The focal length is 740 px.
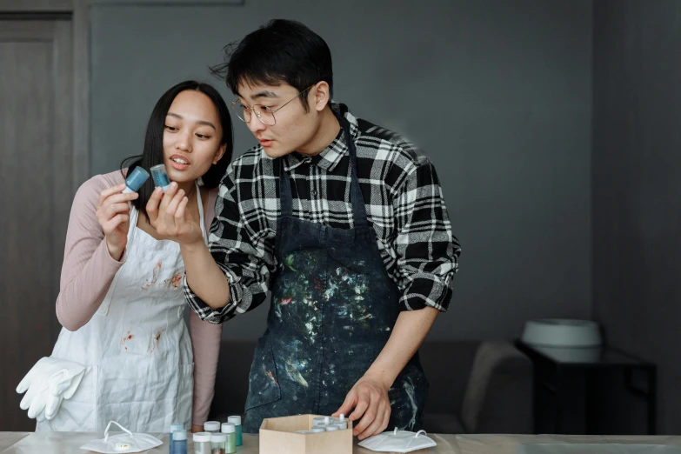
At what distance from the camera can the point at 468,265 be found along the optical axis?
3.62 metres

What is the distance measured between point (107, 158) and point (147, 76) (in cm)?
44

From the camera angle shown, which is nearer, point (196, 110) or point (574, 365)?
point (196, 110)

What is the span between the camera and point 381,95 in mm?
3609

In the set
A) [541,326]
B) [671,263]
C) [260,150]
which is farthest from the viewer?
[541,326]

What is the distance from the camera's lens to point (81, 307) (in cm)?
182

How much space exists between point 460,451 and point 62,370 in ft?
3.48

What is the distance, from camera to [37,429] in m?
1.97

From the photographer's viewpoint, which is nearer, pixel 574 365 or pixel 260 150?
pixel 260 150

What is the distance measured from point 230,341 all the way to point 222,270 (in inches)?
72.6

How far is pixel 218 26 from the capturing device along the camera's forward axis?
11.9ft

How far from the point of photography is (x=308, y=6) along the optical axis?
360 cm

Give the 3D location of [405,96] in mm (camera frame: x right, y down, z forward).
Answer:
(317, -636, 3609)

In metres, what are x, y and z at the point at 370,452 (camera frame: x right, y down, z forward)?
(0.06, 0.42, 1.39)

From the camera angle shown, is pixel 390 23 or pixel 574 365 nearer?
pixel 574 365

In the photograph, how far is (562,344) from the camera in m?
3.22

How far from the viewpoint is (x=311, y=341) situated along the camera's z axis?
1.73 m

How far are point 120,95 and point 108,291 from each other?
6.12 ft

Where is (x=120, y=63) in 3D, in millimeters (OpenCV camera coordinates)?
(-1066, -794, 3598)

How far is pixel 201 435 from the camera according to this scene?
4.38 feet

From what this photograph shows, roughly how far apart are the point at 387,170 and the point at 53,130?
2.50 m

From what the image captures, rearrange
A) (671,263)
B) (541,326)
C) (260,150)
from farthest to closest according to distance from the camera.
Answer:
(541,326) > (671,263) > (260,150)

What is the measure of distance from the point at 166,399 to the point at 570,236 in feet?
7.44
